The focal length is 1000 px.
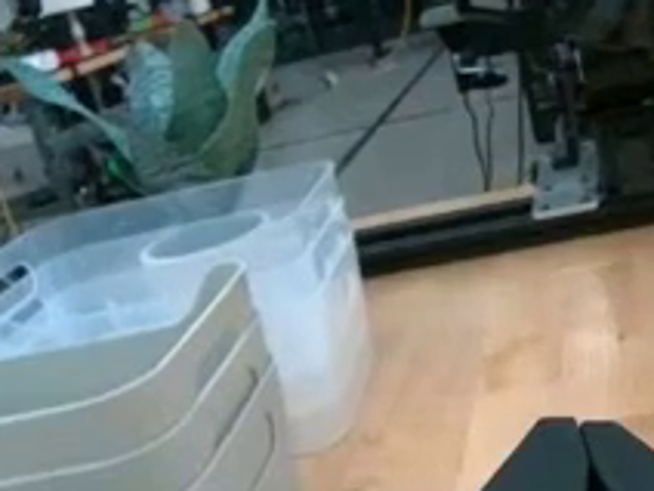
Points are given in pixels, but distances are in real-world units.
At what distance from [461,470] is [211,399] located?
148 mm

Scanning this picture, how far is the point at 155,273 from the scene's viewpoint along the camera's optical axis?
67.4 centimetres

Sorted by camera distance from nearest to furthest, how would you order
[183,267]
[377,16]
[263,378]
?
[263,378], [183,267], [377,16]

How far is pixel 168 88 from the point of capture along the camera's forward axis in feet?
2.310

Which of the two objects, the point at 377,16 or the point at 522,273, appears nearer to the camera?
the point at 522,273

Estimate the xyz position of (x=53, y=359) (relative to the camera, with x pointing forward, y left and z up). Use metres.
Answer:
(0.492, 0.126, -0.054)

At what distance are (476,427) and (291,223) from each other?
0.142 metres

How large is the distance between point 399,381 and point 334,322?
0.069 metres

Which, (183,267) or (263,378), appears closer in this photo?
(263,378)

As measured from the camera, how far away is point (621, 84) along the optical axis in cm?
70.9

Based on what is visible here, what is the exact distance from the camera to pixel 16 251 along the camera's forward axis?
626 millimetres

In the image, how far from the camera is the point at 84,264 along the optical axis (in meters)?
0.670

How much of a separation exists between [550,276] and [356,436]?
8.55 inches

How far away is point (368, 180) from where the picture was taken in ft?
12.489

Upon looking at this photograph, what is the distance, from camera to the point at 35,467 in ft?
1.131

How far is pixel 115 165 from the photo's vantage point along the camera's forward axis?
73.4cm

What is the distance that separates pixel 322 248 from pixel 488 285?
0.611 ft

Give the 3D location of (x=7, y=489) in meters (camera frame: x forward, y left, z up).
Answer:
(0.349, 0.105, -0.082)

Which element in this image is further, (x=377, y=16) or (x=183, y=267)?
(x=377, y=16)

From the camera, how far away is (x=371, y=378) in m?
0.609

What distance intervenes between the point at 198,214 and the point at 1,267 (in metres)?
0.121

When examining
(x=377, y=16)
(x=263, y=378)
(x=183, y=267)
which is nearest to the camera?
(x=263, y=378)

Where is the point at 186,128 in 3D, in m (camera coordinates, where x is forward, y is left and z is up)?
(0.714, 0.093, 0.079)
